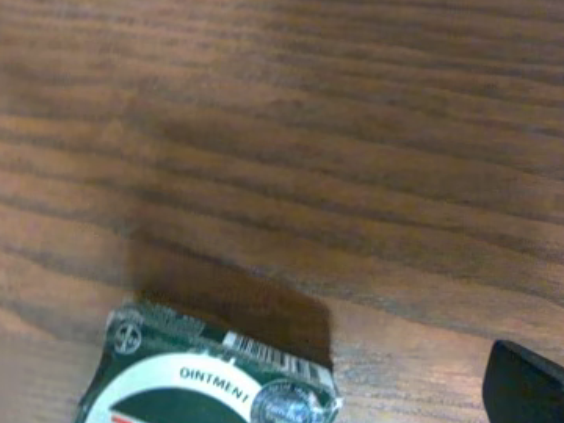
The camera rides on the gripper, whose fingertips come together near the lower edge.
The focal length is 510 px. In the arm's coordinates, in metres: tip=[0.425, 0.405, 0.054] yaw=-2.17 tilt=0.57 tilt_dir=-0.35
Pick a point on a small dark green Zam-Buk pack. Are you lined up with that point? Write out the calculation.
Small dark green Zam-Buk pack: pixel (209, 411)
Going straight down, the gripper lands at: (237, 373)
Offset right in the image: about -0.007 m
Offset up in the image: about -0.010 m
Image right, in the arm's axes = (cos(yaw), sin(yaw)) = (cos(-2.17), sin(-2.17)) = (-0.564, -0.826)
Image up, in the arm's axes = (-sin(yaw), cos(yaw)) = (0.826, -0.564)
Move = offset right * image right + offset up * image up = -0.007 * (-0.564, -0.826) + (-0.010) * (0.826, -0.564) = (-0.004, 0.011) m
Target = tip + move = (0.425, 0.405) + (-0.004, 0.011) = (0.421, 0.416) m
Length of the move = sqrt((-0.004)^2 + 0.011^2) = 0.012 m
Lined up (within 0.02 m)? 0.012 < 0.02, so yes
